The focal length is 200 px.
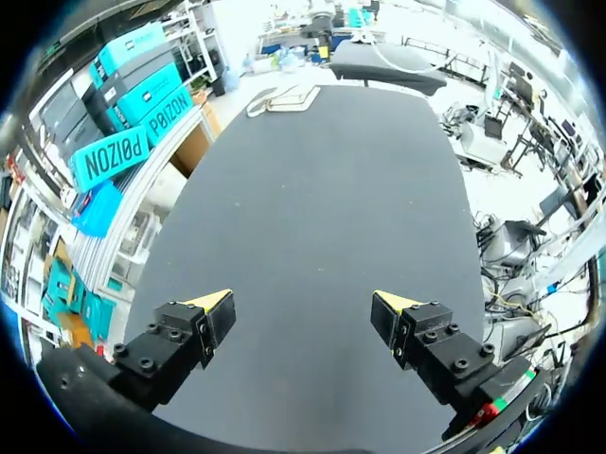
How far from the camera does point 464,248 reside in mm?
281

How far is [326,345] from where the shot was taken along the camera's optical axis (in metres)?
0.249

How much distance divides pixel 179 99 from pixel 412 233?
3.689 feet

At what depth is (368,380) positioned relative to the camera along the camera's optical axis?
21.0 centimetres

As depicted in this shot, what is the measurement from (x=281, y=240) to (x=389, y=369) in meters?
0.276

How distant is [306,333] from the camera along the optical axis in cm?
26.2

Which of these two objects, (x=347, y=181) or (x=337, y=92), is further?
(x=337, y=92)

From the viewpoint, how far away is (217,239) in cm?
36.6

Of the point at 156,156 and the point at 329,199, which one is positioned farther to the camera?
the point at 156,156

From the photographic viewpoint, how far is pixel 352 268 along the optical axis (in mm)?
303

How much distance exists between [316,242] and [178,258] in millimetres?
287

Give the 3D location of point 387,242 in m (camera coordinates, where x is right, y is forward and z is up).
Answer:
(0.143, 0.314, -0.029)

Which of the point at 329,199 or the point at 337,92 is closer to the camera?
the point at 329,199

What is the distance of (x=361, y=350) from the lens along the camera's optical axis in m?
0.237

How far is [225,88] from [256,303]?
3853 millimetres

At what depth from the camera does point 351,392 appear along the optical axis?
0.204 meters

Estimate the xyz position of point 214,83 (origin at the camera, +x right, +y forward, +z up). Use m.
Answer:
(-1.586, 2.685, 2.555)

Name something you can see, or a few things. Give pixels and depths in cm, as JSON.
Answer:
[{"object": "handbag", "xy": [285, 97], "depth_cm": 59.5}]
